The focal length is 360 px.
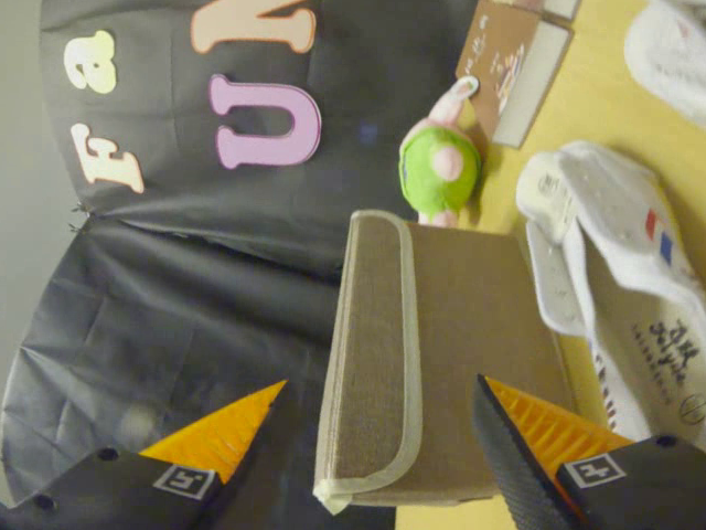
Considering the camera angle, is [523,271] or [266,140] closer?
[523,271]

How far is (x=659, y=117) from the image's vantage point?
5.79 inches

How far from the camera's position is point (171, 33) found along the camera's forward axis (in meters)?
0.678

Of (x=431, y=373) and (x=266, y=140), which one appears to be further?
(x=266, y=140)

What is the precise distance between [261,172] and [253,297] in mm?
465

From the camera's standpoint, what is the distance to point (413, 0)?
0.581 metres

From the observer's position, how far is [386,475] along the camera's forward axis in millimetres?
149

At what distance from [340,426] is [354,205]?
3.250 ft

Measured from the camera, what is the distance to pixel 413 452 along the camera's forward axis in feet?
0.523

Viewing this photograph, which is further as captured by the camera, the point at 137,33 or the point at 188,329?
the point at 188,329

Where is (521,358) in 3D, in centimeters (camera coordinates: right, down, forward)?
(11.3, 7.5, 22.0)

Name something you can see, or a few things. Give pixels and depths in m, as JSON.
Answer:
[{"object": "white shoe", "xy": [642, 298], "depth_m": 0.134}, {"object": "brown fabric storage box", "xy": [477, 320], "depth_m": 0.243}, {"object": "pale-trimmed lid", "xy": [372, 353], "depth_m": 0.209}]

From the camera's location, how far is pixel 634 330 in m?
0.133

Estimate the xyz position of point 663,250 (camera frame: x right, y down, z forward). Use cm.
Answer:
(11.4, -0.4, 9.8)

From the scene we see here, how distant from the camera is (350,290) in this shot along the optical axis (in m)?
0.252

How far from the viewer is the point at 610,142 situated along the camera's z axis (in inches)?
8.01

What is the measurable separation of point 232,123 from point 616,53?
0.960m

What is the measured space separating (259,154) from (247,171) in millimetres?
86
